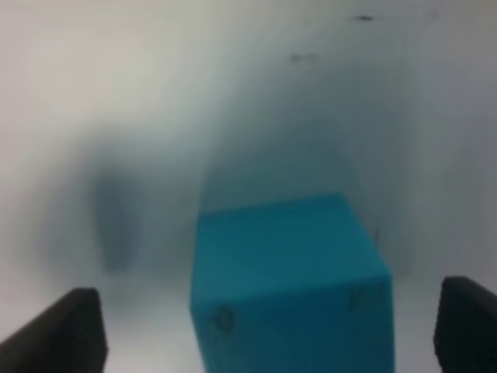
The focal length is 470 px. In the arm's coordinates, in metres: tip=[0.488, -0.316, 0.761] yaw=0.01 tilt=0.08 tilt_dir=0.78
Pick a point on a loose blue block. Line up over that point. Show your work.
Loose blue block: at (291, 280)
Spot straight below the gripper: (265, 309)
Error right in the picture: about 0.003 m
Error up in the picture: about 0.022 m
Picture right, in the arm's axes = (cos(yaw), sin(yaw)) = (cos(0.01), sin(0.01)) = (1.000, 0.010)
Picture up, in the arm's axes = (-sin(yaw), cos(yaw)) = (-0.010, 1.000)
Move = error right * picture right + error up * picture up = 0.003 * (1.000, 0.010) + 0.022 * (-0.010, 1.000) = (0.003, 0.022) m
Goal = tip + move = (0.488, -0.316) + (0.003, 0.022) = (0.491, -0.294) m
Distance to move = sqrt(0.003^2 + 0.022^2) = 0.022 m
Lined up before the move (within 0.02 m)? 0.022 >= 0.02, so no
